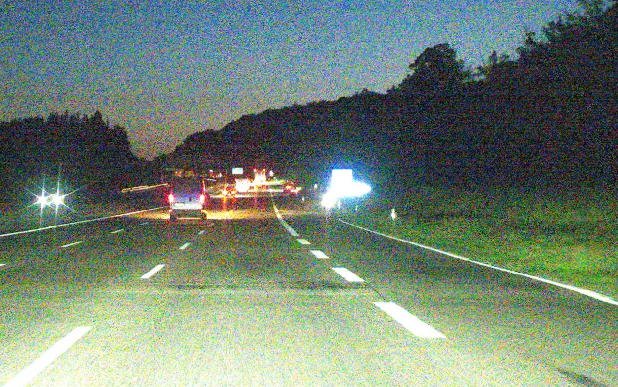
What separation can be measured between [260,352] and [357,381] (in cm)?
264

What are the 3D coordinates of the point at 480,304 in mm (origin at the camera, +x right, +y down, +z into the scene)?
(2501, 1611, 24332)

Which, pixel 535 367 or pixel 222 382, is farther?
pixel 535 367

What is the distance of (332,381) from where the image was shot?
1406cm

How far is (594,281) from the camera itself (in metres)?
29.4

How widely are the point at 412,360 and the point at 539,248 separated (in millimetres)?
22935

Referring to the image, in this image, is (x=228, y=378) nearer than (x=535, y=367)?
Yes

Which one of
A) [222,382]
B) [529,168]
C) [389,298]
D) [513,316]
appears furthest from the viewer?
[529,168]

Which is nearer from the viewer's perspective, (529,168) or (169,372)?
(169,372)

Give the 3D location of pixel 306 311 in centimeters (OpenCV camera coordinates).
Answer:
(-4, 158, 2249)

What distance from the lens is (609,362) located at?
15.9 meters

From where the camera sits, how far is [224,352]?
54.7ft

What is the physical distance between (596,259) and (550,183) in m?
25.4

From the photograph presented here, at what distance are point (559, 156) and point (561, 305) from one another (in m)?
38.6

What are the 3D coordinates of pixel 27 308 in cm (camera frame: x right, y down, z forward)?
(-386, 157, 2264)

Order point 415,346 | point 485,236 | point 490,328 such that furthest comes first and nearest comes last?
point 485,236 → point 490,328 → point 415,346

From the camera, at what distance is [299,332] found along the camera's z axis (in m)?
19.0

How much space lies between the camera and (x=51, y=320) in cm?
2051

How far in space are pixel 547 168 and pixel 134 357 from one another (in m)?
49.0

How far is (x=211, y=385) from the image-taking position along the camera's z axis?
13769 millimetres

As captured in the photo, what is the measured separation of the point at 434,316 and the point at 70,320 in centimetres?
469

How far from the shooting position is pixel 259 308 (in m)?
23.1

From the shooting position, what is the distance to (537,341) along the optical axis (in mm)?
17967
